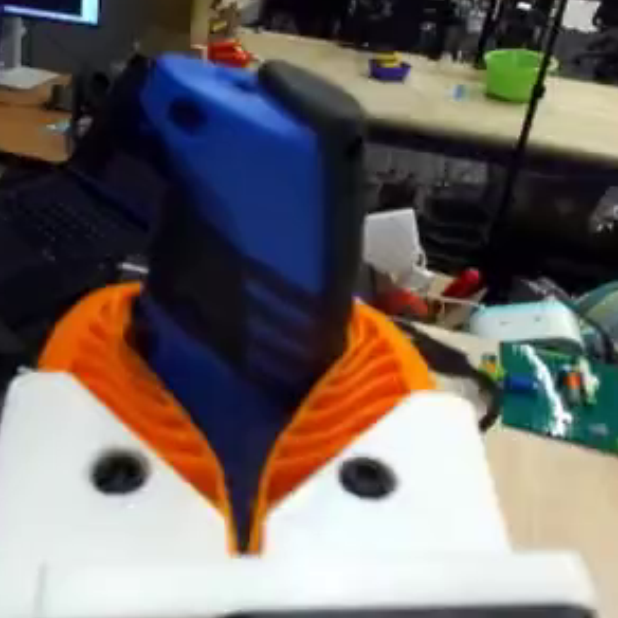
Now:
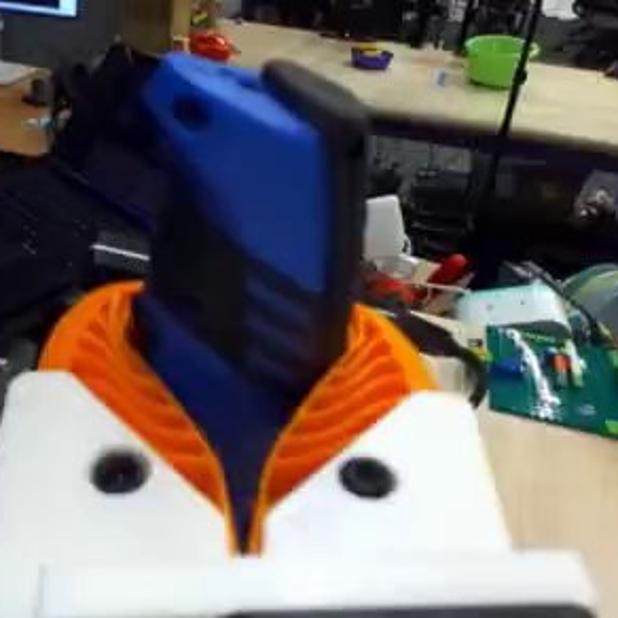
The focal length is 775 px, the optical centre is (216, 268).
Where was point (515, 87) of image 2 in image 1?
[533, 102]
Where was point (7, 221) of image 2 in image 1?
[27, 227]
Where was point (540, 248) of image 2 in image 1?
[555, 262]
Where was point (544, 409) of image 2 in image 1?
[557, 426]
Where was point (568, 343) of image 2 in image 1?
[581, 361]
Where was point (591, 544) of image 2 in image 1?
[601, 562]
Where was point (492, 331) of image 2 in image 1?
[505, 347]
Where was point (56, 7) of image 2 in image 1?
[77, 14]
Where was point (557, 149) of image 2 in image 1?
[572, 163]
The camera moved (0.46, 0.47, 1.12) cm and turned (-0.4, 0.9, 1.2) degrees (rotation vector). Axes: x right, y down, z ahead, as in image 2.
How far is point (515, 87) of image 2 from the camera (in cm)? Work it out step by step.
Match in image 1: (533, 102)
Lens distortion: small
Without the rotation = (533, 102) rotated by (0.4, -0.9, -1.2) degrees = (516, 91)
Shift in y = 91 - 87 = 4 px, too small to triangulate
Depth: about 190.4 cm
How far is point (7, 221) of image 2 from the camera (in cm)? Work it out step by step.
Match in image 1: (27, 227)
Lens distortion: small
Without the rotation = (27, 227) rotated by (0.4, -0.9, -1.2) degrees = (13, 226)
Shift in x = 13 - 7 = 6 px, too small to triangulate
Depth: about 99.8 cm
